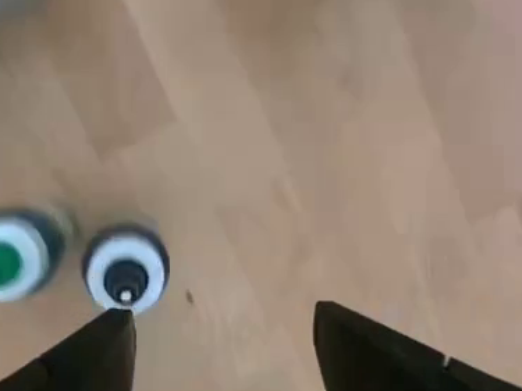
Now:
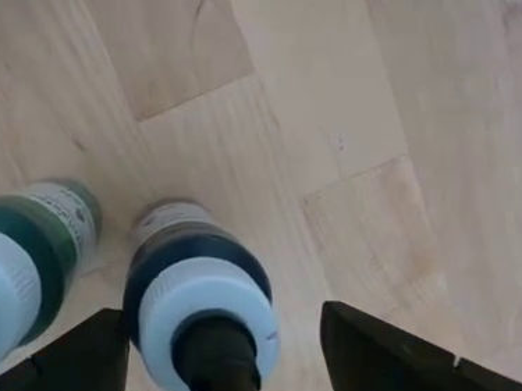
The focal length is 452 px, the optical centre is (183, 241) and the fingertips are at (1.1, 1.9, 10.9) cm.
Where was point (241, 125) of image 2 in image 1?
[172, 160]
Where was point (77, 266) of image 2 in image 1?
[64, 255]
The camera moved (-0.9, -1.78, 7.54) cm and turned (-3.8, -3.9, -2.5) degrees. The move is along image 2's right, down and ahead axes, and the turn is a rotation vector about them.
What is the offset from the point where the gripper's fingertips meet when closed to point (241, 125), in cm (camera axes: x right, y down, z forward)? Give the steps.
Same point in image 1: (172, 160)
Lens distortion: small
Corrected for the turn = (172, 160) rotated by (3.8, 3.9, 2.5) degrees = (207, 129)
Shift in x = 207 - 241 = -34 px
Pixels from centre = 207 - 183 = 24 px
Depth = (focal length × move right - pixels from centre × move ahead) / shift = (452 × (-0.9) - 24 × 7.54) / (-34) = (-406.8 - 180.96) / (-34) = -587.76 / (-34) = 17.3 cm
Right of the camera = (x - centre x) × depth / focal length = (241 - 183) × 17.3 / 452 = 2.2 cm
Down from the camera = (y - centre y) × depth / focal length = (125 - 241) × 17.3 / 452 = -4.4 cm
From the fingertips = (right, down, depth) - fingertips = (2.2, -4.4, 17.3) - (1.1, 1.9, 10.9) = (1.1, -6.3, 6.4) cm
Would closing now pinch that exact spot? no
